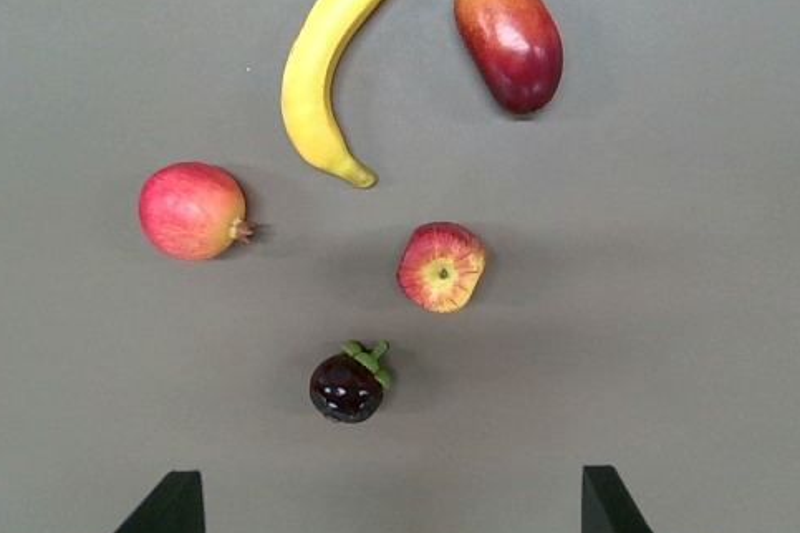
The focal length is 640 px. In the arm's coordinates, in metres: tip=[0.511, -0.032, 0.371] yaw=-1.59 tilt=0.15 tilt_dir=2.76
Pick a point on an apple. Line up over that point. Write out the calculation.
Apple: at (444, 257)
Spot straight below the gripper: (448, 212)
Offset right in the picture ≈ -0.002 m
Offset up in the picture ≈ -0.023 m
Picture right, in the arm's axes = (cos(yaw), sin(yaw)) = (cos(-1.59), sin(-1.59)) = (-0.019, -1.000)
Picture up, in the arm's axes = (-sin(yaw), cos(yaw)) = (1.000, -0.019)
Move = offset right · picture right + offset up · picture up = -0.002 · (-0.019, -1.000) + (-0.023) · (1.000, -0.019) = (-0.023, 0.002) m
Goal = tip + move = (0.511, -0.032) + (-0.023, 0.002) = (0.488, -0.030) m
Length of the move = √((-0.023)² + 0.002²) = 0.023 m
Lined up already (within 0.02 m)? 0.023 ≥ 0.02, so no
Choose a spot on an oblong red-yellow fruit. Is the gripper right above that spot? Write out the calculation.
Oblong red-yellow fruit: at (507, 27)
Spot straight below the gripper: (448, 212)
Offset right in the picture ≈ 0.045 m
Offset up in the picture ≈ 0.141 m
Picture right, in the arm's axes = (cos(yaw), sin(yaw)) = (cos(-1.59), sin(-1.59)) = (-0.019, -1.000)
Picture up, in the arm's axes = (-sin(yaw), cos(yaw)) = (1.000, -0.019)
Move = offset right · picture right + offset up · picture up = 0.045 · (-0.019, -1.000) + 0.141 · (1.000, -0.019) = (0.140, -0.048) m
Goal = tip + move = (0.511, -0.032) + (0.140, -0.048) = (0.651, -0.080) m
Length of the move = √(0.140² + (-0.048)²) = 0.148 m
Lined up (within 0.02 m)? 0.148 ≥ 0.02, so no
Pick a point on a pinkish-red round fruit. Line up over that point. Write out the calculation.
Pinkish-red round fruit: at (191, 201)
Spot straight below the gripper: (448, 212)
Offset right in the picture ≈ -0.187 m
Offset up in the picture ≈ 0.022 m
Picture right, in the arm's axes = (cos(yaw), sin(yaw)) = (cos(-1.59), sin(-1.59)) = (-0.019, -1.000)
Picture up, in the arm's axes = (-sin(yaw), cos(yaw)) = (1.000, -0.019)
Move = offset right · picture right + offset up · picture up = -0.187 · (-0.019, -1.000) + 0.022 · (1.000, -0.019) = (0.026, 0.187) m
Goal = tip + move = (0.511, -0.032) + (0.026, 0.187) = (0.537, 0.155) m
Length of the move = √(0.026² + 0.187²) = 0.189 m
Lined up already (within 0.02 m)? 0.189 ≥ 0.02, so no
